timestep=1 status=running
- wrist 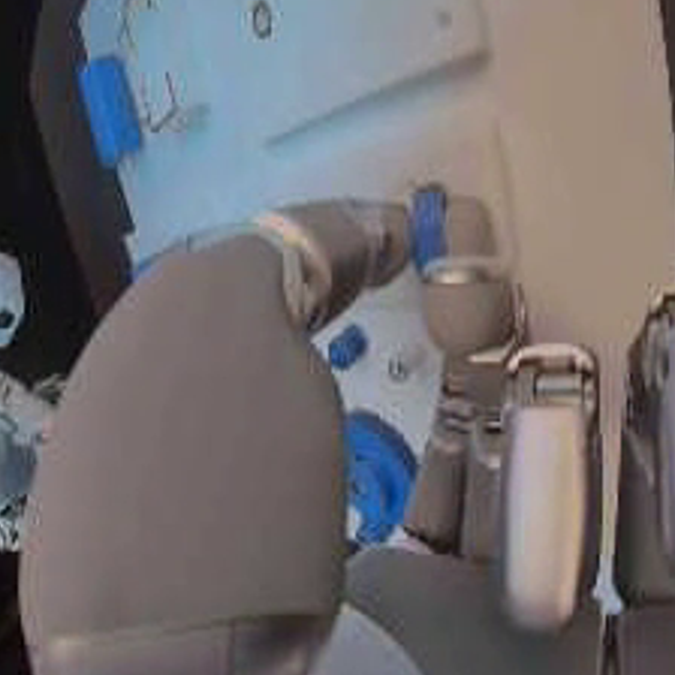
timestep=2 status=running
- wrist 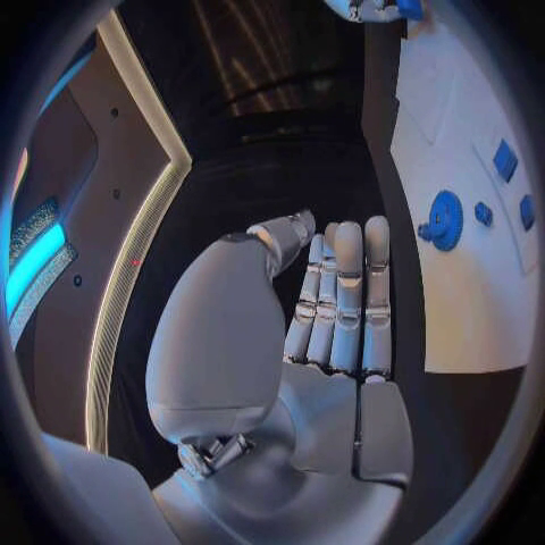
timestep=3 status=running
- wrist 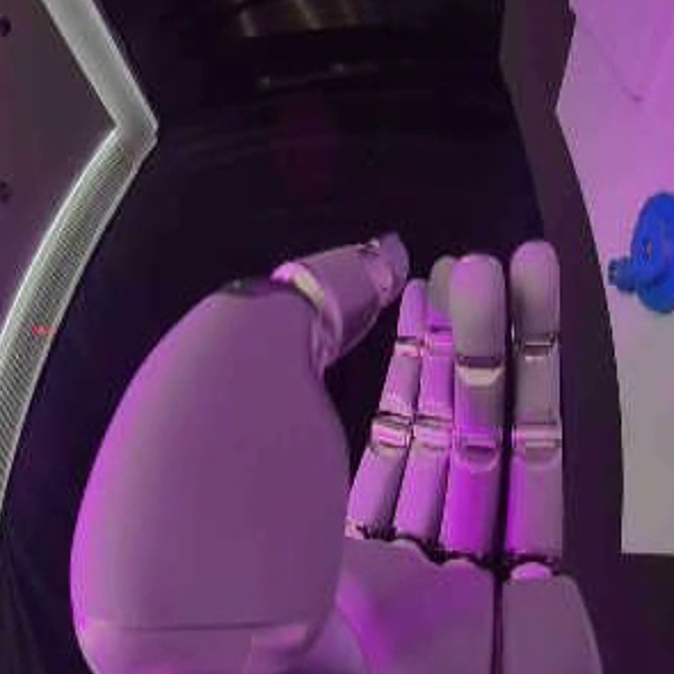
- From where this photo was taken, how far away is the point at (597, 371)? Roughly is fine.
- Approximately 9 inches.
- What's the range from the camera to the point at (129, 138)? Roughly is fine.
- Approximately 52 inches.
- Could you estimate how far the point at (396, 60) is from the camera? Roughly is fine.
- Approximately 44 inches.
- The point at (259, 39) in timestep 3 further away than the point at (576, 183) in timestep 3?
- Yes.
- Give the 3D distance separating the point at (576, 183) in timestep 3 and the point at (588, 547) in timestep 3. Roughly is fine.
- Approximately 12 inches.
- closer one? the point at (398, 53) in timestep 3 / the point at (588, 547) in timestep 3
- The point at (588, 547) in timestep 3.
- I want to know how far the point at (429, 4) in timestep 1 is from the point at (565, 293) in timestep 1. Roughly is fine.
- Approximately 3 inches.
